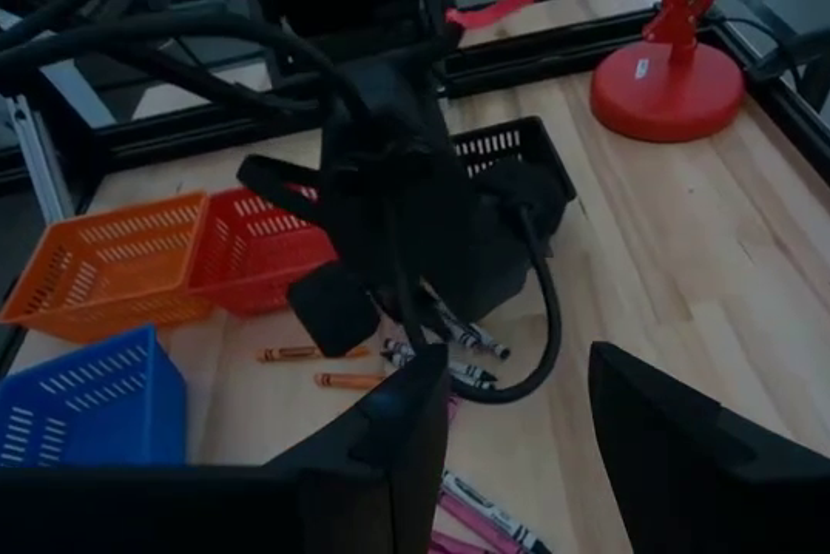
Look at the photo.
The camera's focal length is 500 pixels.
The forward distance from the fingertips along the gripper's pointing direction to the black basket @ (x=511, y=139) is 38.8 cm.
